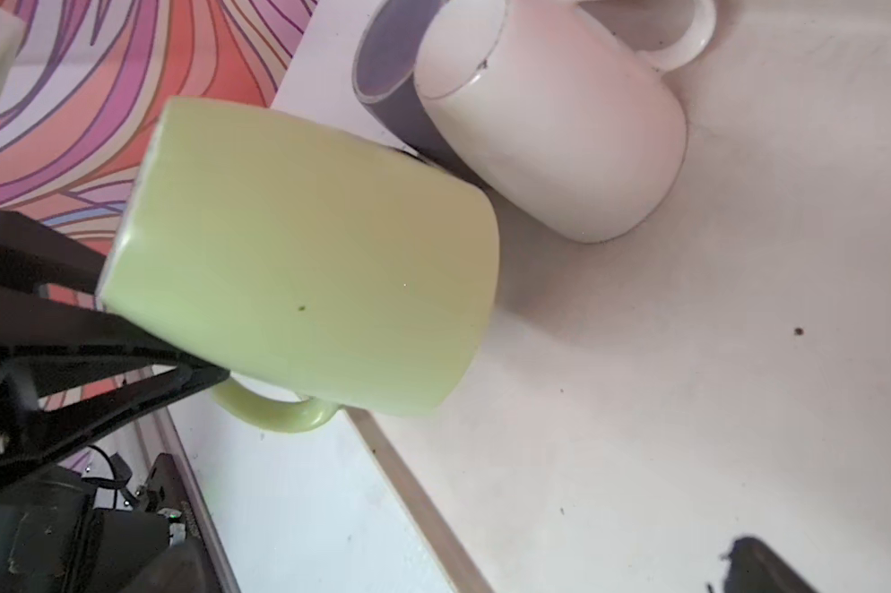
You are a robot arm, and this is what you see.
Which object, the green mug located at x=306, y=259 or the white mug located at x=551, y=106, has more distance to the camera?
white mug
20 centimeters: is the green mug located at x=306, y=259 wider than that? Write 1 for yes and 0 for no.
0
